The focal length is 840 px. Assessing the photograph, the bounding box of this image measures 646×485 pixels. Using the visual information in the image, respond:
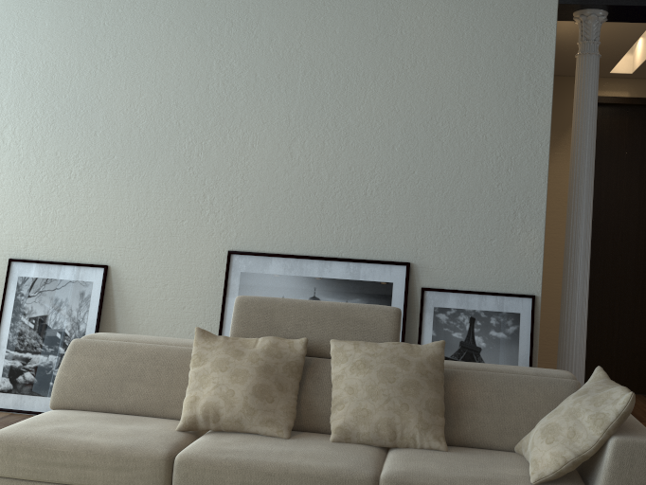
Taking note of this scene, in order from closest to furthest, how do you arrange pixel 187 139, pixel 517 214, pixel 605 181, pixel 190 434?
1. pixel 190 434
2. pixel 517 214
3. pixel 187 139
4. pixel 605 181

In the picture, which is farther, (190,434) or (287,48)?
(287,48)

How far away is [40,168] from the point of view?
5.69m

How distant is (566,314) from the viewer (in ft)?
18.2

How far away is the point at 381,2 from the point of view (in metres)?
5.36

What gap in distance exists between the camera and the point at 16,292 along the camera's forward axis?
5648mm

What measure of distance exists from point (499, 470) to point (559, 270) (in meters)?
5.07

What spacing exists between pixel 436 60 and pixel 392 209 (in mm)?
989

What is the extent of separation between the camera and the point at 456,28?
528 cm

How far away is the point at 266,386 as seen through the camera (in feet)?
11.8

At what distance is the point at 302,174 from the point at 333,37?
2.99 ft

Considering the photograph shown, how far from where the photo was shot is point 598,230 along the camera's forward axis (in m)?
8.03

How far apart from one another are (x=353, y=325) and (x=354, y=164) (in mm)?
1754

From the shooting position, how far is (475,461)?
3.32 m

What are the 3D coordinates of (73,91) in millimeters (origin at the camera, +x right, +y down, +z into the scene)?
(-1683, -1020, 5668)

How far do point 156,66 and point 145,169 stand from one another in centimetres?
69

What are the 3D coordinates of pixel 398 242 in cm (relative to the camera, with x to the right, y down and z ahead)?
(48, 0, 531)

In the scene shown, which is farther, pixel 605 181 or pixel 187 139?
pixel 605 181

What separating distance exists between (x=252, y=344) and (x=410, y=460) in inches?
36.0

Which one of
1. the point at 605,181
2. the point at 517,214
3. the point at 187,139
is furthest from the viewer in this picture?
the point at 605,181

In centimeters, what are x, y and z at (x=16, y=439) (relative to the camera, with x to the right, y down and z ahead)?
(-121, 77, 334)

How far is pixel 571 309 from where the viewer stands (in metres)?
5.54

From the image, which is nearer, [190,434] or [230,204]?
[190,434]
